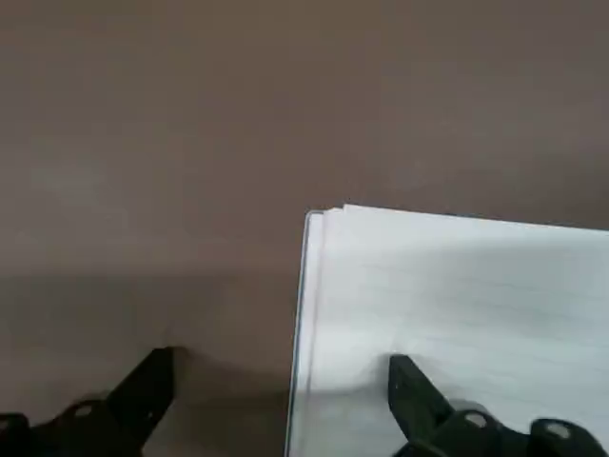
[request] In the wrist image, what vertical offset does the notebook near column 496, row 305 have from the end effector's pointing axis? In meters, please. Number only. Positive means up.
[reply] +0.027
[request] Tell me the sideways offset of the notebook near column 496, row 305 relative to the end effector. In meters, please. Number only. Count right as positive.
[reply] +0.079
